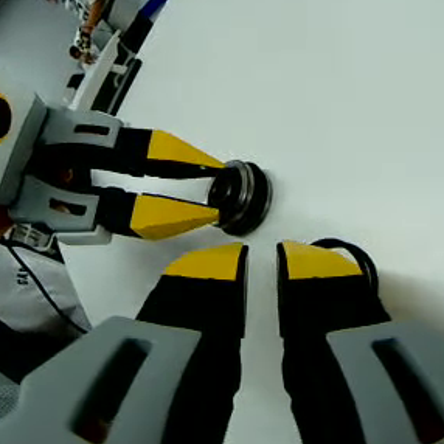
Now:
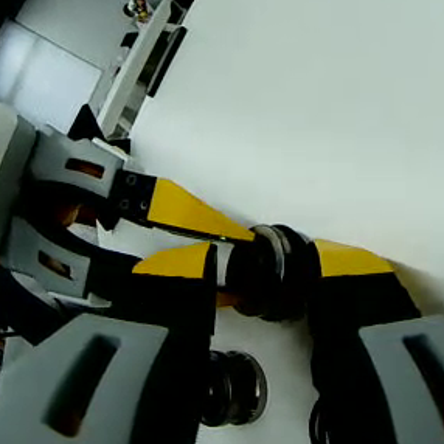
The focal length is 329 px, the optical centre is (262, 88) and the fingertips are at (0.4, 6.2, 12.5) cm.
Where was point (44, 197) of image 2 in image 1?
[52, 160]
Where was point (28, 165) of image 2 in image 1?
[41, 132]
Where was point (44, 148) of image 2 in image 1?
[54, 119]
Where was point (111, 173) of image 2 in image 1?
[115, 130]
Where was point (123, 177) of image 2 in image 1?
[125, 133]
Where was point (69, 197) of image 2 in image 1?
[71, 161]
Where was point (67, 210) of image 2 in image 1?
[67, 172]
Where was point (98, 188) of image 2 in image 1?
[105, 142]
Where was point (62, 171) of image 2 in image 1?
[71, 135]
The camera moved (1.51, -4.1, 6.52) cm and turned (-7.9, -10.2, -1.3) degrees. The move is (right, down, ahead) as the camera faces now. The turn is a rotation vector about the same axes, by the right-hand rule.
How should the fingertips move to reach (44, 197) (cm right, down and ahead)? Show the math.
Same point in image 1: (52, 160)
Lens distortion: too large to triangulate
Depth ≈ 14.4 cm
Right of the camera ≈ -11.9 cm
Down from the camera ≈ 6.0 cm
Offset = (right, down, depth) − fingertips = (-11.9, 6.0, 14.4) − (0.4, 6.2, 12.5) = (-12.3, -0.2, 1.9) cm
Is that point where the fingertips would close? no
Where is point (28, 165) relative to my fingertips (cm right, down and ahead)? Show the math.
Same point in image 1: (41, 132)
Lens distortion: too large to triangulate
Depth ≈ 13.9 cm
Right of the camera ≈ -12.4 cm
Down from the camera ≈ 4.1 cm
Offset = (right, down, depth) − fingertips = (-12.4, 4.1, 13.9) − (0.4, 6.2, 12.5) = (-12.8, -2.1, 1.4) cm
Is that point where the fingertips would close? no
